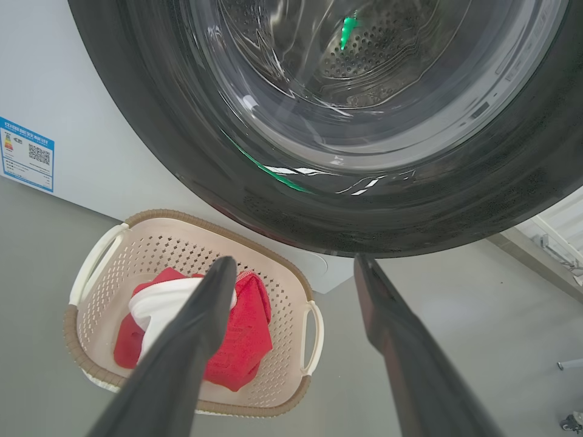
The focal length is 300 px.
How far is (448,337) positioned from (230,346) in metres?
0.847

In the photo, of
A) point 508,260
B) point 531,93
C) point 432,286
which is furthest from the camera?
point 508,260

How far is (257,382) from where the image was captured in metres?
0.440

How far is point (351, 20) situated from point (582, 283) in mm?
2539

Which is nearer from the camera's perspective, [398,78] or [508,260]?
[398,78]

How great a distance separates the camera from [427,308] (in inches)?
37.56

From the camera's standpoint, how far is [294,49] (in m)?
0.345

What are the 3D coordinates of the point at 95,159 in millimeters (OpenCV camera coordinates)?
(-267, -81, 412)

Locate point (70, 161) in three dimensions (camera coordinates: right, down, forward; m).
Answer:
(-0.303, -0.078, 0.415)

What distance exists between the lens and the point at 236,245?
492mm

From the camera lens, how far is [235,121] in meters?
0.351

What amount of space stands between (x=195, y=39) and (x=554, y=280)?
2392mm

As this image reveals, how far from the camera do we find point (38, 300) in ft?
1.272

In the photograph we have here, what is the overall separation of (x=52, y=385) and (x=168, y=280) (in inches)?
7.17

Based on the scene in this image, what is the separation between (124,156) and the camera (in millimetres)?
407

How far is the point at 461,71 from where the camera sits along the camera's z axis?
0.331m

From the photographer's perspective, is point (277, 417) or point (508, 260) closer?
point (277, 417)

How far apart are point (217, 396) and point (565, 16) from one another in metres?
0.578

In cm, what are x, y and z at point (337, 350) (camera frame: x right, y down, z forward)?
(10.4, 29.7, 64.4)

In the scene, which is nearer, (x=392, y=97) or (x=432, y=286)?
(x=392, y=97)

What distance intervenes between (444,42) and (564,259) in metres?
2.189

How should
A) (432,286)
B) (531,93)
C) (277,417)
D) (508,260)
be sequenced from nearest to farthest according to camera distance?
(531,93) < (277,417) < (432,286) < (508,260)

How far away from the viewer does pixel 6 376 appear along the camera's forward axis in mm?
328
